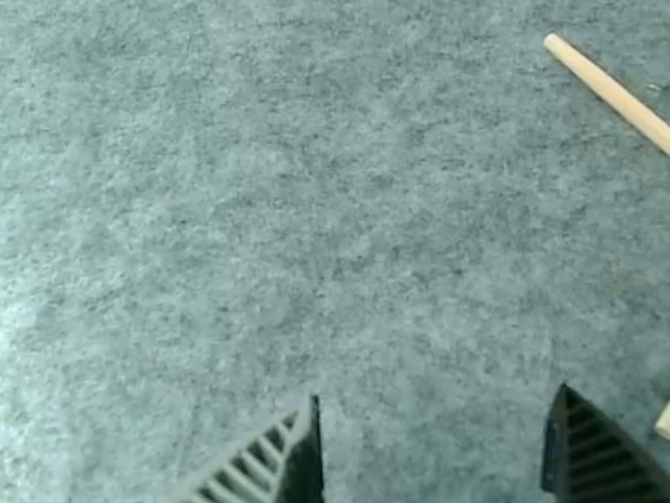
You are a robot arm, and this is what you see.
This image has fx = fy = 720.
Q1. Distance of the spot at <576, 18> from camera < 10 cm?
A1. No.

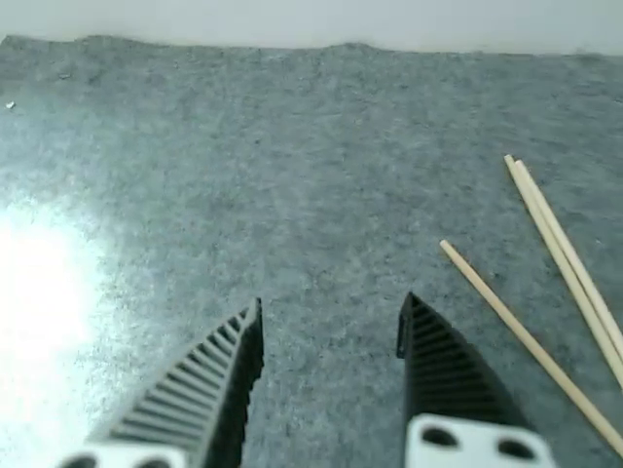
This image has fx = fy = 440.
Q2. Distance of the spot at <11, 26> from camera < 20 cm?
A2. No.

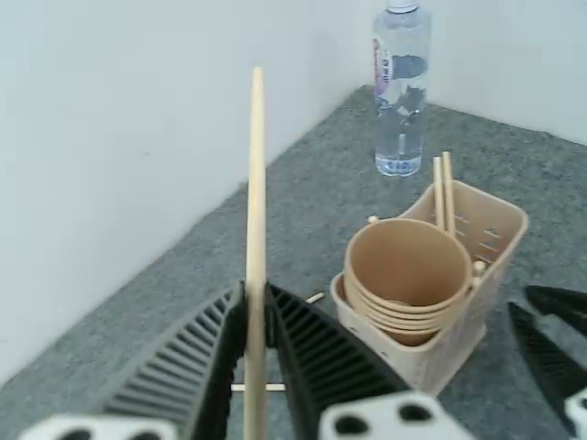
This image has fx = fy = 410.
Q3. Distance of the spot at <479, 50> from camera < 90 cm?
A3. Yes.

